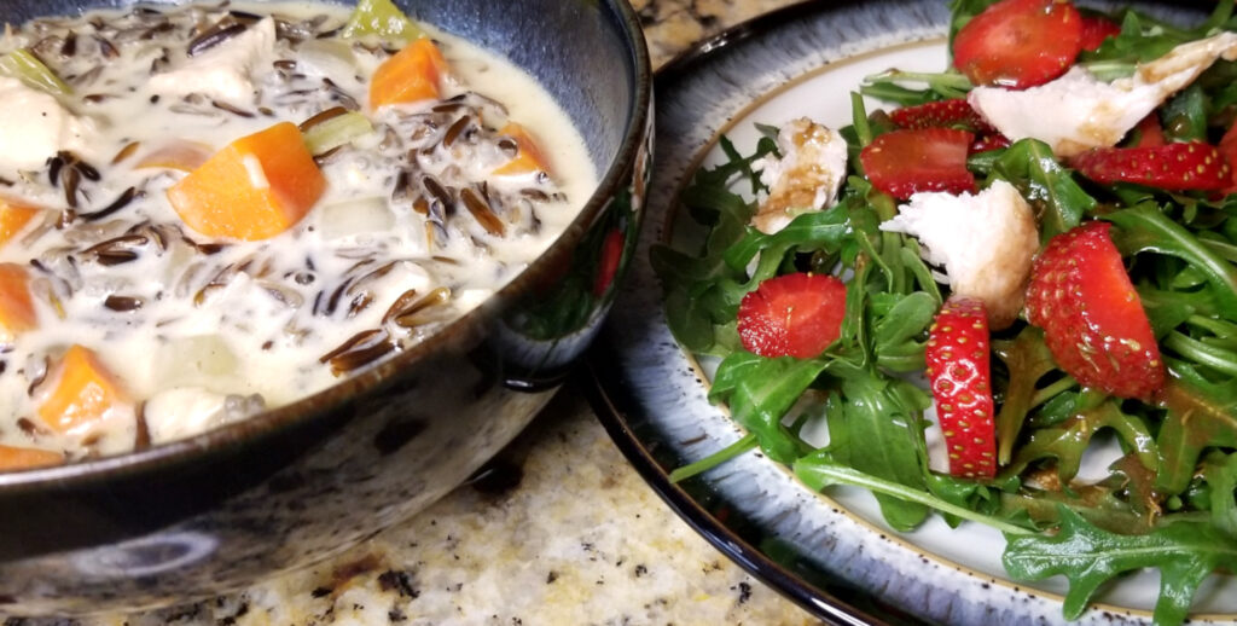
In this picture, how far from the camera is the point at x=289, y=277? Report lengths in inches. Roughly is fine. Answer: Somewhere near 10 inches.
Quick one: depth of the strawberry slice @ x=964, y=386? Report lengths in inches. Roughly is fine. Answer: 10 inches from the camera.
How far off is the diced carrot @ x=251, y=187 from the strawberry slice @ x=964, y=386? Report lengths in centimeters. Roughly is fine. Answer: 11 centimeters or so.
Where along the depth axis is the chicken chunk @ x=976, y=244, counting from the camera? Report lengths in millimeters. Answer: The camera is 277 millimeters from the chicken chunk @ x=976, y=244.
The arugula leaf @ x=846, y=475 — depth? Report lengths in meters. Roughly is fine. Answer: Maybe 0.26 meters.
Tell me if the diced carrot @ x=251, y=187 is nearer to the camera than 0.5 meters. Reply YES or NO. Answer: YES.
